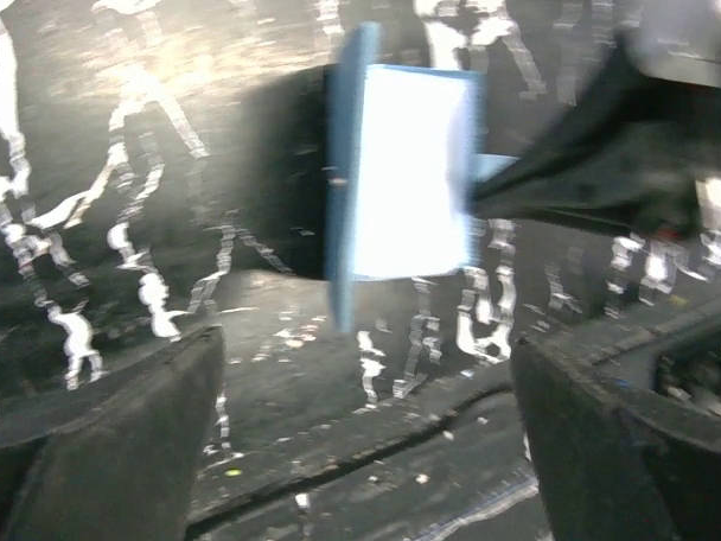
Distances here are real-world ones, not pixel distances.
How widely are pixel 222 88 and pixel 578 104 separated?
145 millimetres

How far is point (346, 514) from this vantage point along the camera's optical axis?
0.946 ft

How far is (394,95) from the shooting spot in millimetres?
248

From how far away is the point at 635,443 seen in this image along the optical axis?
3.13 inches

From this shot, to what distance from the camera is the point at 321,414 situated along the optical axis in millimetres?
267

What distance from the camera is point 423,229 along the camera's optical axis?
0.853ft

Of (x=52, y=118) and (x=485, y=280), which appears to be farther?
(x=485, y=280)

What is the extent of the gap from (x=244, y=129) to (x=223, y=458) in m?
0.15

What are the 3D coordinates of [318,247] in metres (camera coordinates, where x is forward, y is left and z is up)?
(0.250, 0.020, 0.011)

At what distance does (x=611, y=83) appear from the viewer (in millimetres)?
175

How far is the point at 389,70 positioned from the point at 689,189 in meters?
0.14

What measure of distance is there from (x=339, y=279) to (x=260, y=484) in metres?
0.12

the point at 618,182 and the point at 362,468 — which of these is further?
the point at 362,468

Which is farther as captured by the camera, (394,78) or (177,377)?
(394,78)

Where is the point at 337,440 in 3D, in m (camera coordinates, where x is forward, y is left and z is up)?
(0.277, 0.012, -0.093)

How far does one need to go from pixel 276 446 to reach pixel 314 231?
0.11m

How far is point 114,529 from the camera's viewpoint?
0.09 m

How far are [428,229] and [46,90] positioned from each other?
0.564ft

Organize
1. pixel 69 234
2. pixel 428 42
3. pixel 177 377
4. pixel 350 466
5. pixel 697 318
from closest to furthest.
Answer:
pixel 177 377 < pixel 69 234 < pixel 428 42 < pixel 350 466 < pixel 697 318

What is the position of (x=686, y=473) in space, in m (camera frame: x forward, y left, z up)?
(0.066, -0.044, -0.027)

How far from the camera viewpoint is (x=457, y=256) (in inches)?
10.68

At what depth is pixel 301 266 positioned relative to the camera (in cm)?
24.8

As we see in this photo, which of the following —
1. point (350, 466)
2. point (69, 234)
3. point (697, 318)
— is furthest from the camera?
point (697, 318)
